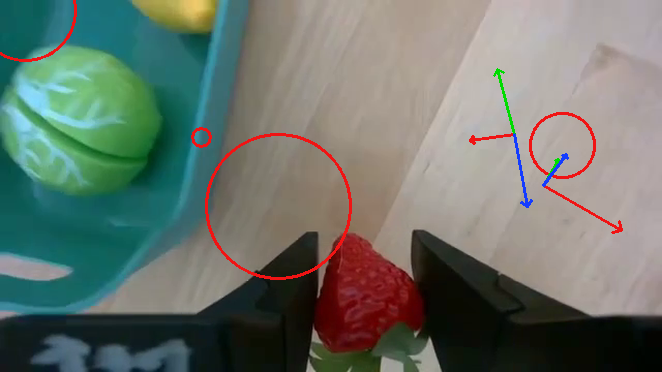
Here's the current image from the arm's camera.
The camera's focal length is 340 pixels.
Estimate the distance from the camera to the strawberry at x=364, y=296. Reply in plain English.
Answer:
Around 3.3 inches.
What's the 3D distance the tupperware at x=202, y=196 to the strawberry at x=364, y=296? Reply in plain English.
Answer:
~3.0 inches
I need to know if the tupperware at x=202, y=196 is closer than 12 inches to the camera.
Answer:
yes
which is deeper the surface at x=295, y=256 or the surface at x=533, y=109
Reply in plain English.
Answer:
The surface at x=533, y=109 is further.
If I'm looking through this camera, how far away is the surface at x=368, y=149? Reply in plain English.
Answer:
5.6 inches or so.
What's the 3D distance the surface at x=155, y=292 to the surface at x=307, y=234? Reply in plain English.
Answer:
About 3.6 inches, straight-line.
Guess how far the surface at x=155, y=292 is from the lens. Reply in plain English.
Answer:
It's about 5.9 inches away.
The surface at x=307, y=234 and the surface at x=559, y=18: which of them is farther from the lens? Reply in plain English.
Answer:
It would be the surface at x=559, y=18.
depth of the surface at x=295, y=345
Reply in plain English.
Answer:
Close to 2.7 inches.
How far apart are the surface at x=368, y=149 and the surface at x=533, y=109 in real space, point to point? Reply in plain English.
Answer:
Roughly 2.8 inches in a straight line.
